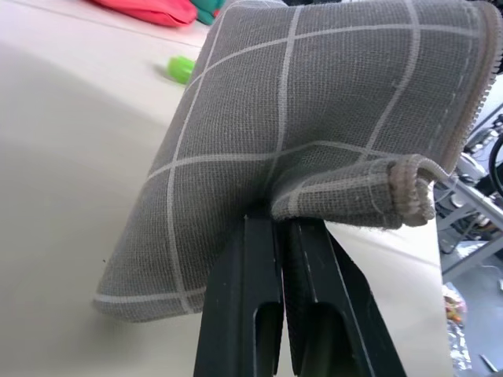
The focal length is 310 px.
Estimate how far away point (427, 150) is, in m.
0.080
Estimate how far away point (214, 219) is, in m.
0.086
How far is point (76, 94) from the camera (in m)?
0.208
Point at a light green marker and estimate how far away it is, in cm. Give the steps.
Position in the image: (180, 69)
Opposite edges: (175, 81), (183, 56)
Apparent size = √((183 - 175)² + (81 - 56)²) = 26 px
True size ≈ 2.6 cm
Depth = focal length × true size / apparent size = 310 × 2.6 / 26 = 31.0 cm
